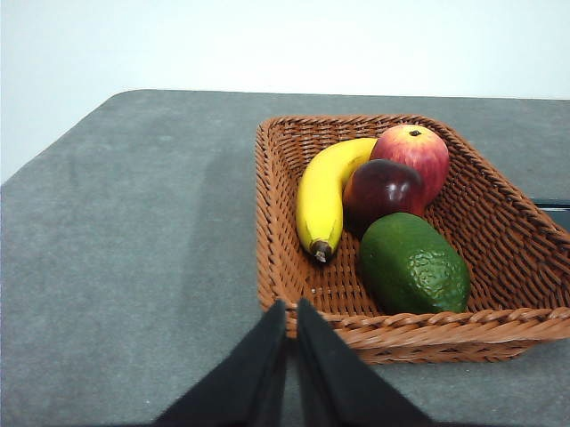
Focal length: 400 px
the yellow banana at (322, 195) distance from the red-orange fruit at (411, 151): 85 mm.
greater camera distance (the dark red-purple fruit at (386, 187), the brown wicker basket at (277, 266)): The dark red-purple fruit.
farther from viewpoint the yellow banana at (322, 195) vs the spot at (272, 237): The yellow banana at (322, 195).
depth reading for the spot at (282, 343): 104 mm.
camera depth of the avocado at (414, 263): 234 mm.
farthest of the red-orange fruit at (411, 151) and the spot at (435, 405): The red-orange fruit at (411, 151).
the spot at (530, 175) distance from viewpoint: 460 mm.
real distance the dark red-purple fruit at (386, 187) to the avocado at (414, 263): 80 mm.
